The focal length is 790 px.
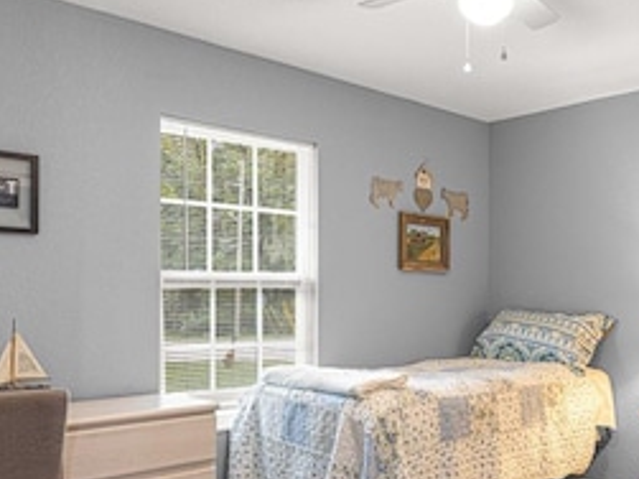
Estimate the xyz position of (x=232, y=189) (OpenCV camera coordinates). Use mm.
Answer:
(-413, -245, 4179)

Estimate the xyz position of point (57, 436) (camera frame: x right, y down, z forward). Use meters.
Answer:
(-0.80, 0.63, 2.61)

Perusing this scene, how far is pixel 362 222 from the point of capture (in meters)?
4.57

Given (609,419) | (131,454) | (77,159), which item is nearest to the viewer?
(131,454)

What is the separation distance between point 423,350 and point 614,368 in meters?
1.17

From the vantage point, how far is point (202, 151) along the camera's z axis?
160 inches

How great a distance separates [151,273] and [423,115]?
6.78 feet

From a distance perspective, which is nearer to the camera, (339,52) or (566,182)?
(339,52)

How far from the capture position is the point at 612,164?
4592 millimetres

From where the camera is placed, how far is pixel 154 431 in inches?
121

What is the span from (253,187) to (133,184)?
0.71 metres

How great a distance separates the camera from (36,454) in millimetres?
2584

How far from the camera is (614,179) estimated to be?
4569 millimetres

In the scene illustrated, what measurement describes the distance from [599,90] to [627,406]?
1.89m

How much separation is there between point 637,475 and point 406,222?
2028 mm

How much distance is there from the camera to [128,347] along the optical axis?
144 inches

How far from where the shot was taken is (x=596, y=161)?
4676mm

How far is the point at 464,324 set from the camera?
5.11 meters

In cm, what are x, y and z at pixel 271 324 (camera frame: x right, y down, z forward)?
(-23, 46, 427)

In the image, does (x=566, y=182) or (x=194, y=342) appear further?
(x=566, y=182)

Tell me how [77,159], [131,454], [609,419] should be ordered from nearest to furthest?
[131,454] < [77,159] < [609,419]

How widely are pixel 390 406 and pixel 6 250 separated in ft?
5.42

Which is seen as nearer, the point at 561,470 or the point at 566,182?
the point at 561,470
